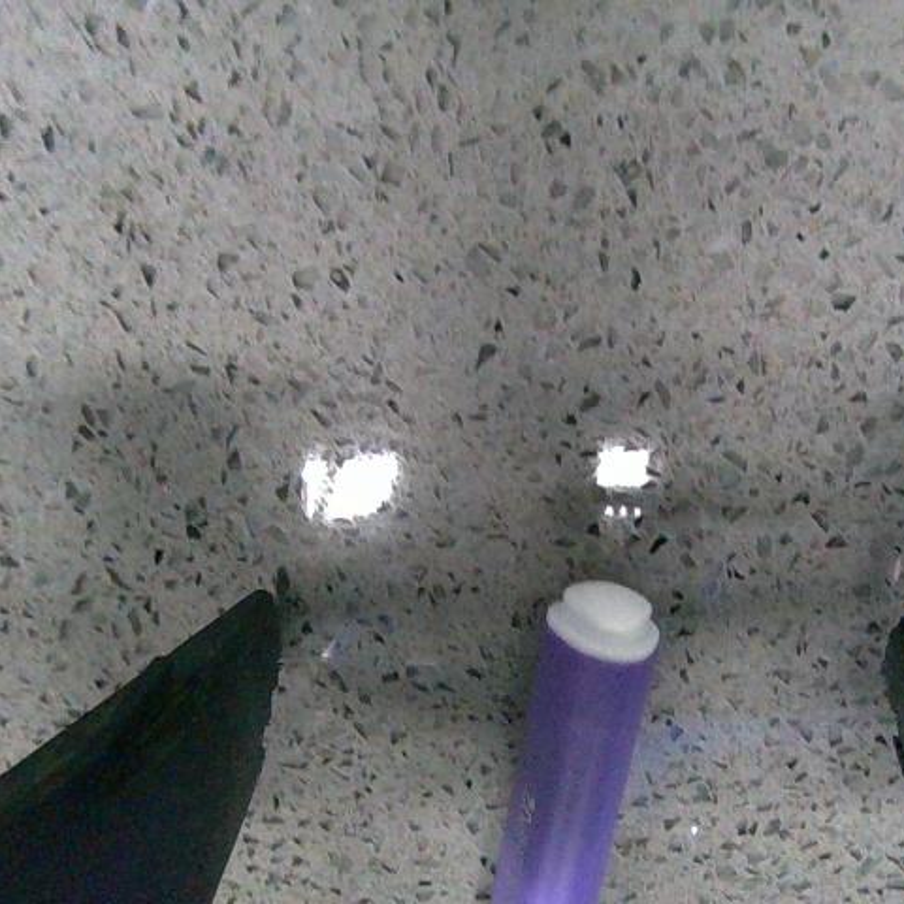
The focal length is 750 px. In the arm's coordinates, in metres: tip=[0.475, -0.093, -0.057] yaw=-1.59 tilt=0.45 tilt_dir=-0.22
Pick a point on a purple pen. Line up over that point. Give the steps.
Purple pen: pixel (603, 635)
Spot straight below the gripper: (573, 621)
Offset right in the image ~ 0.003 m
Offset up in the image ~ 0.001 m
Image right, in the arm's axes = (cos(yaw), sin(yaw)) = (cos(-1.59), sin(-1.59)) = (-0.019, -1.000)
Image up, in the arm's axes = (-sin(yaw), cos(yaw)) = (1.000, -0.019)
Move = offset right * image right + offset up * image up = 0.003 * (-0.019, -1.000) + 0.001 * (1.000, -0.019) = (0.001, -0.003) m
New position = tip + move = (0.475, -0.093) + (0.001, -0.003) = (0.476, -0.096) m
Distance to move = sqrt(0.001**2 + (-0.003)**2) = 0.003 m
Already lined up (within 0.02 m)? 0.003 < 0.02, so yes
